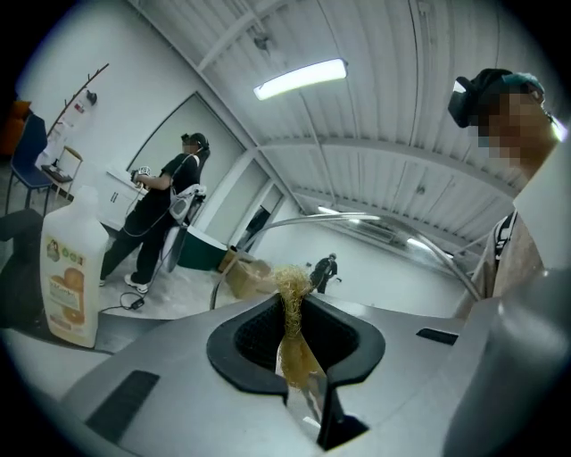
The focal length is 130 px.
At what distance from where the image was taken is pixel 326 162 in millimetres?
2479

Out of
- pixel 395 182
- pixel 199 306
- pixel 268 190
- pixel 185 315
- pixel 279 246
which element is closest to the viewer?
pixel 185 315

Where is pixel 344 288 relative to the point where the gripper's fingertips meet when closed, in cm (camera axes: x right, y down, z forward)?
(167.4, 185.2, 370.1)

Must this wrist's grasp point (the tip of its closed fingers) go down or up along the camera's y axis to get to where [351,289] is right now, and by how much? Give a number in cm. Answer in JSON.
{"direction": "down", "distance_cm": 185.6}

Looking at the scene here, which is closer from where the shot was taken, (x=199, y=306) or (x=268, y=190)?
(x=199, y=306)

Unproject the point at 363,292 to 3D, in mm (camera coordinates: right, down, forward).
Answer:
(2179, 1943, 3521)

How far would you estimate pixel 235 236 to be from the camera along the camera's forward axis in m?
3.281

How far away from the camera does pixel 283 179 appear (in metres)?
3.683

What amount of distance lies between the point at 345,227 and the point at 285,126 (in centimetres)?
331.8

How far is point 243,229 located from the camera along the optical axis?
3.350 metres

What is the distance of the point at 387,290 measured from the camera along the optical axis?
321.9 cm

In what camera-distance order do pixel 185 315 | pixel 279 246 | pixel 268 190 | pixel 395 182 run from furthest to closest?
pixel 279 246
pixel 268 190
pixel 395 182
pixel 185 315

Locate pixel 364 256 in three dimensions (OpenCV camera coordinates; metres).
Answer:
(2.323, 0.922, 3.890)

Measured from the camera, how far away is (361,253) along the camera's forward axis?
3.963 meters

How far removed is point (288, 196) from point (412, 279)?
4.586 meters

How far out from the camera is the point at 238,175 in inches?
110.86

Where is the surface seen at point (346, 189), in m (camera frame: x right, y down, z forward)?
(1.316, -0.885, 2.975)

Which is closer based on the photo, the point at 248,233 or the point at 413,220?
the point at 413,220

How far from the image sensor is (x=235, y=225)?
10.815 ft

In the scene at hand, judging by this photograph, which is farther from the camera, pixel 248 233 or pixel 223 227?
pixel 248 233

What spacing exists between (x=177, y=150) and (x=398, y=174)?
3.757m

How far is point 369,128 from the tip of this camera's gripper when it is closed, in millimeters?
2183

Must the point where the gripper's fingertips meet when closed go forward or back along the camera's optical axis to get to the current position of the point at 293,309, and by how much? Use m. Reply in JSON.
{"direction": "back", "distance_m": 0.022}

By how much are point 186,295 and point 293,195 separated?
3.753 m

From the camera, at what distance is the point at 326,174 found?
2587mm

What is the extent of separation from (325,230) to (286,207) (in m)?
1.614

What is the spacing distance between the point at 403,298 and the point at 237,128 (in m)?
6.014
